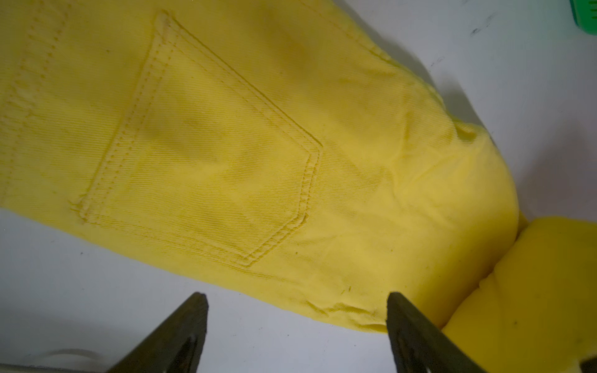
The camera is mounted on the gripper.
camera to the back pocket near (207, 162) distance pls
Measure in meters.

roughly 0.140 meters

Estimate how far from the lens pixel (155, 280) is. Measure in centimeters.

roughly 18.1 centimeters

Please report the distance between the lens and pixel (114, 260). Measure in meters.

roughly 0.165 meters

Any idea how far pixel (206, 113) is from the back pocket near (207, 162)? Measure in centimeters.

roughly 2.9 centimeters

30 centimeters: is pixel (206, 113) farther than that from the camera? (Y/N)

N

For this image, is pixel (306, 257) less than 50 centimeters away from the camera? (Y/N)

Y

